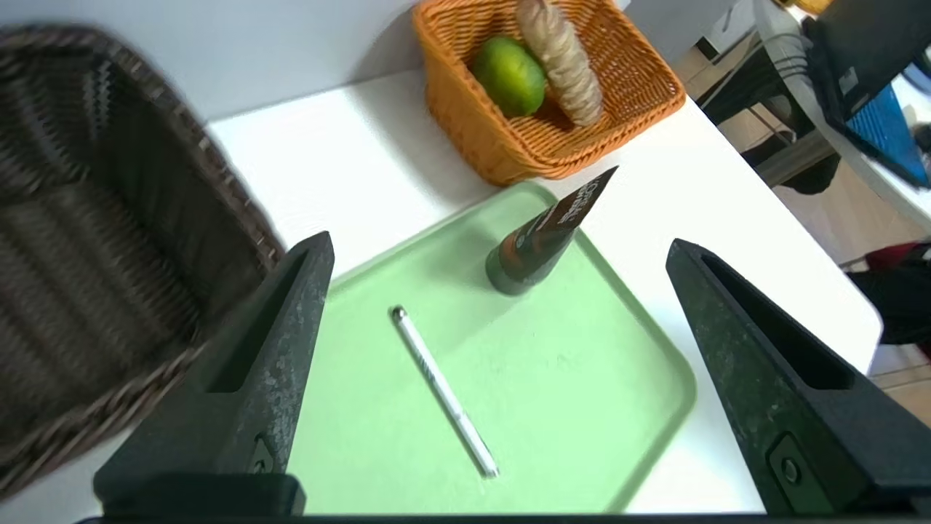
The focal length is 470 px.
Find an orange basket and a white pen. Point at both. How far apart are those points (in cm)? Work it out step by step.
Orange basket: pixel (521, 148), depth ≈ 37.5 cm
White pen: pixel (412, 337), depth ≈ 35.0 cm
Difference in the image plane ≈ 17.0 cm
Depth difference = 37.5 - 35.0 = 2.5 cm
Straight-line distance = √(difference in the image plane² + depth difference²) = √(17.0² + 2.5²) = 17.2 cm
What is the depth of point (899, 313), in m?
1.317
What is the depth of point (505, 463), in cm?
34.2
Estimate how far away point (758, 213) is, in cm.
64.2
